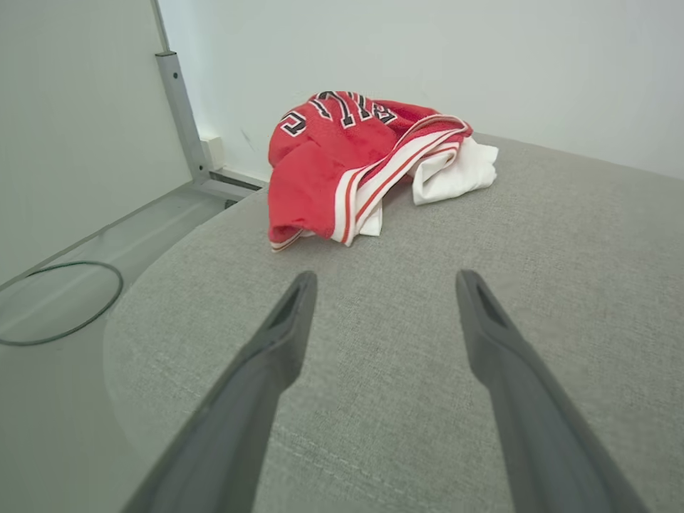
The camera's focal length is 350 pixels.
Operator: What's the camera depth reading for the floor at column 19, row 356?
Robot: around 64.1 centimetres
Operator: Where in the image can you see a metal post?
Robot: column 180, row 114
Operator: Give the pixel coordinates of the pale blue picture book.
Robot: not found
